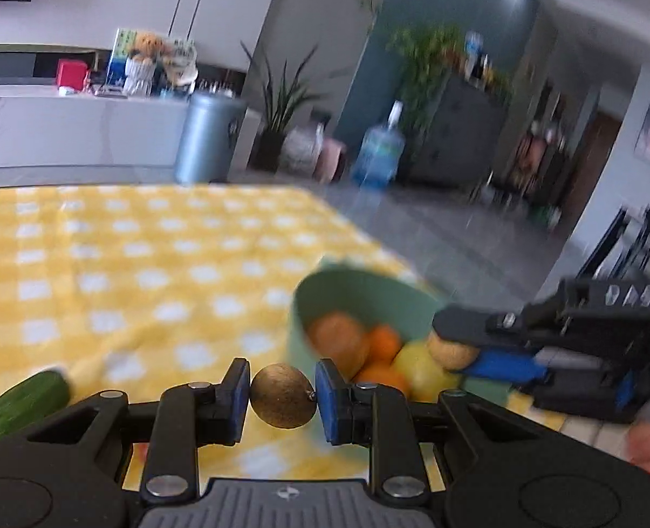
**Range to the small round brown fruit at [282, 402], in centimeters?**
13.2 cm

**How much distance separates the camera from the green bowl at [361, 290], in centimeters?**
39.0 cm

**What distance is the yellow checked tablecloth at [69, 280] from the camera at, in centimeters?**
33.0 cm

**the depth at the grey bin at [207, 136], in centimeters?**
155.1 cm

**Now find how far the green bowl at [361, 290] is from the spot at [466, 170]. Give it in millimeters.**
3267 mm

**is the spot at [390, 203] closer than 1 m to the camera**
no

